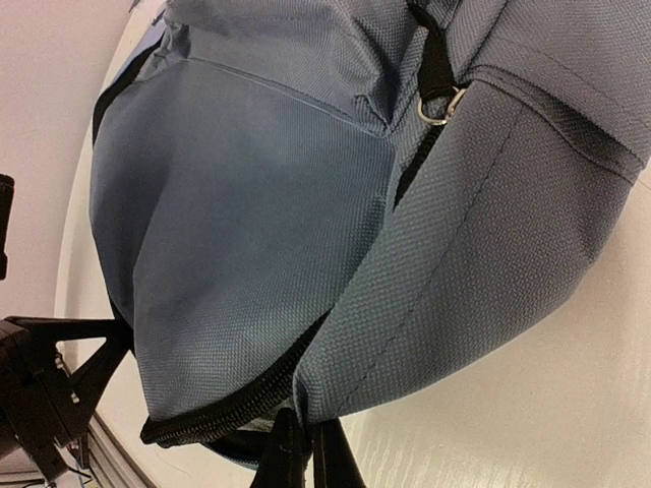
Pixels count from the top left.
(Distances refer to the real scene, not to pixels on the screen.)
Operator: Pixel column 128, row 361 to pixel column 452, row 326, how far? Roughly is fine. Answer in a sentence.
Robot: I'd say 286mm.
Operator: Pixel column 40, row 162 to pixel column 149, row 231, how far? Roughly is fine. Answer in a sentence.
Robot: I'd say 482mm.
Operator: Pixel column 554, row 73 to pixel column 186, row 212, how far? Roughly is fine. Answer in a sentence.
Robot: I'd say 167mm.
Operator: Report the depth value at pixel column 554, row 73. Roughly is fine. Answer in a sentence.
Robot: It's roughly 75mm from the lens.
